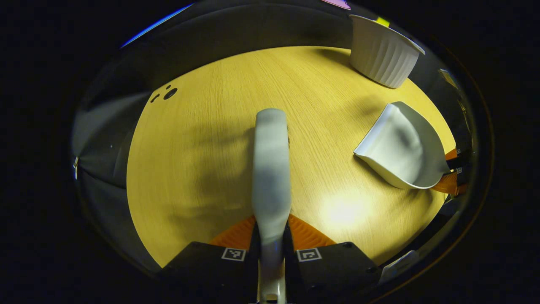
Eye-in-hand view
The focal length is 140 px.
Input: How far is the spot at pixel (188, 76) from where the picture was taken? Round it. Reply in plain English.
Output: About 33 centimeters.
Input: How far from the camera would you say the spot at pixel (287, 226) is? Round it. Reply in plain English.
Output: Somewhere near 11 centimeters.
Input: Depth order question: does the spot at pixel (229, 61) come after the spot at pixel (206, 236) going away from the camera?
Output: yes
